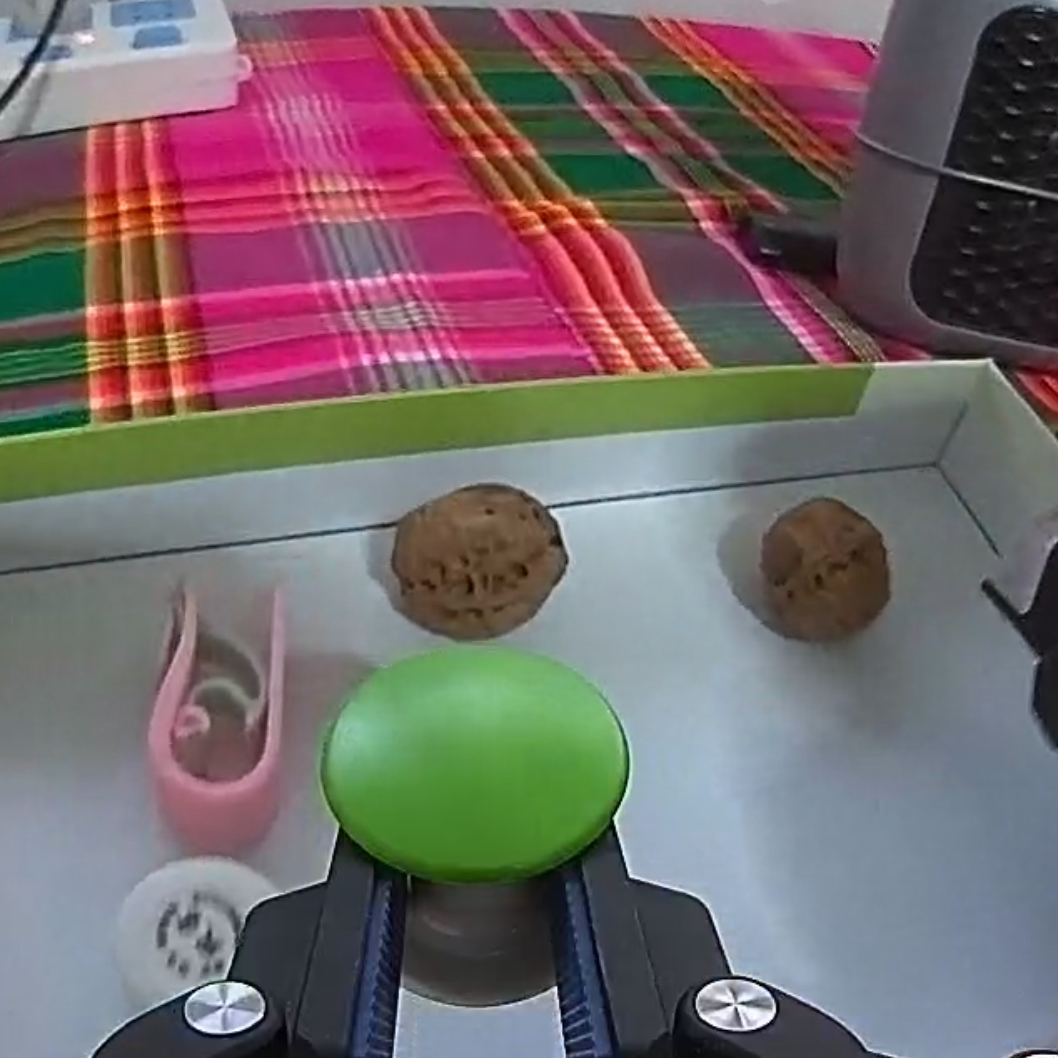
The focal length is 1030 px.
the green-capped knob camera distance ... 104 mm.
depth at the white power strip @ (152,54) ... 324 mm.
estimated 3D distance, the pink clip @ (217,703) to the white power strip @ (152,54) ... 267 mm.
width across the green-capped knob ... 32 mm.
